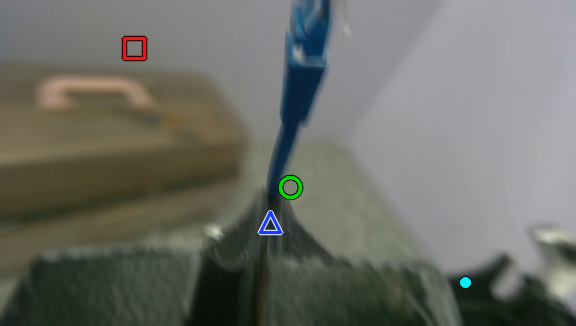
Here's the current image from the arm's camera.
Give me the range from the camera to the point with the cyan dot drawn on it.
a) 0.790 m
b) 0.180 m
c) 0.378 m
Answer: c
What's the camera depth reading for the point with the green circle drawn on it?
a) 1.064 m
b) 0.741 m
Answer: b
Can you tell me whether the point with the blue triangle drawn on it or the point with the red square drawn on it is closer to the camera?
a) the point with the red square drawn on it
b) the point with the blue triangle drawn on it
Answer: b
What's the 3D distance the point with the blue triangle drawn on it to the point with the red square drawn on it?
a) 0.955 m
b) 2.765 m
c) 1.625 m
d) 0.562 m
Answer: d
